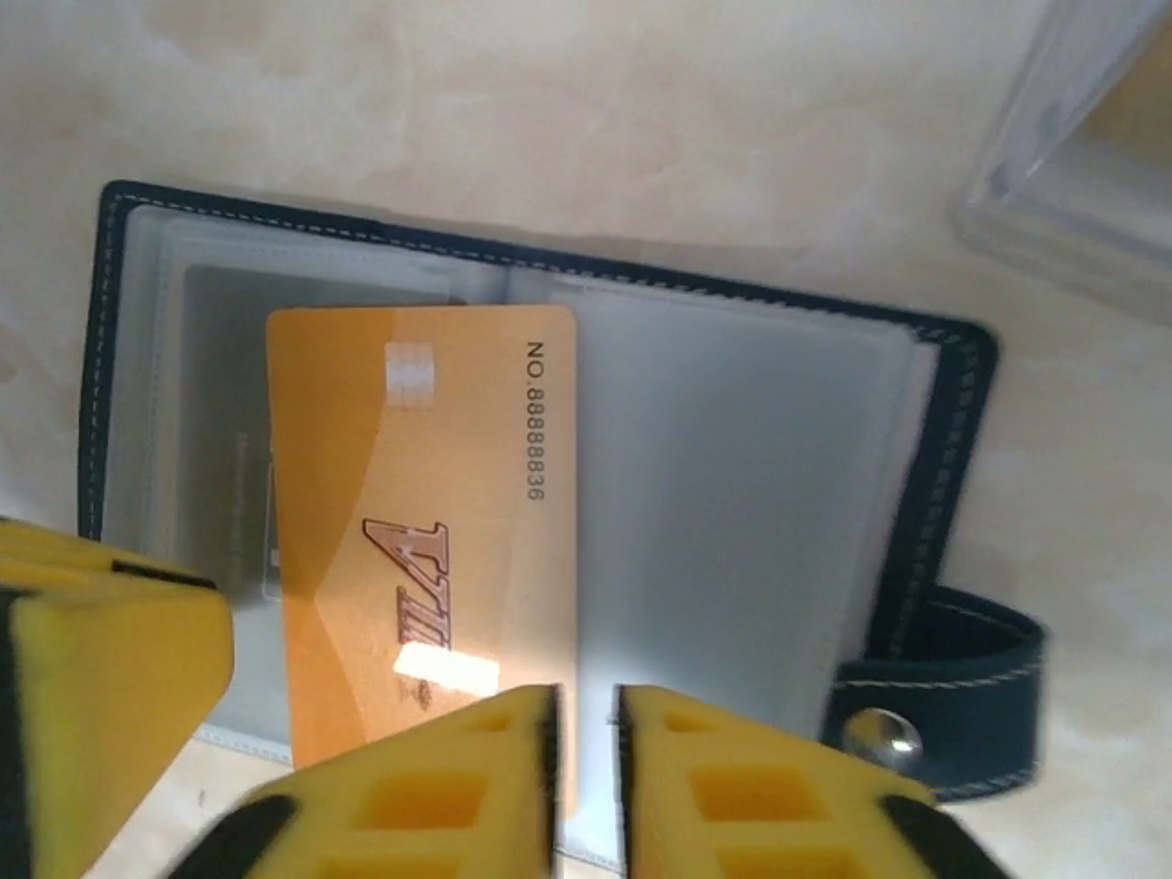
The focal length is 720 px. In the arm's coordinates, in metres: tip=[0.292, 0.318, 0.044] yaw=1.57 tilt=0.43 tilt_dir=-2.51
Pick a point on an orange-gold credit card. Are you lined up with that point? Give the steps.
Orange-gold credit card: pixel (425, 420)
Going straight down, the gripper lands at: (630, 645)
Offset right in the image ≈ -0.033 m
Offset up in the image ≈ 0.037 m
Image right, in the arm's axes = (cos(yaw), sin(yaw)) = (cos(1.57), sin(1.57)) = (0.001, 1.000)
Image up, in the arm's axes = (-sin(yaw), cos(yaw)) = (-1.000, 0.001)
Move = offset right × image right + offset up × image up = -0.033 × (0.001, 1.000) + 0.037 × (-1.000, 0.001) = (-0.037, -0.033) m
Goal = tip + move = (0.292, 0.318) + (-0.037, -0.033) = (0.255, 0.285) m
Distance to move = √((-0.037)² + (-0.033)²) = 0.050 m
Lined up (within 0.02 m)? 0.050 ≥ 0.02, so no
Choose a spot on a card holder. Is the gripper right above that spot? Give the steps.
Card holder: pixel (942, 658)
Going straight down, the gripper lands at: (630, 645)
Offset right in the image ≈ 0.048 m
Offset up in the image ≈ 0.001 m
Image right, in the arm's axes = (cos(yaw), sin(yaw)) = (cos(1.57), sin(1.57)) = (0.001, 1.000)
Image up, in the arm's axes = (-sin(yaw), cos(yaw)) = (-1.000, 0.001)
Move = offset right × image right + offset up × image up = 0.048 × (0.001, 1.000) + 0.001 × (-1.000, 0.001) = (-0.001, 0.048) m
Goal = tip + move = (0.292, 0.318) + (-0.001, 0.048) = (0.291, 0.366) m
Distance to move = √((-0.001)² + 0.048²) = 0.048 m
Lined up (within 0.02 m)? 0.048 ≥ 0.02, so no
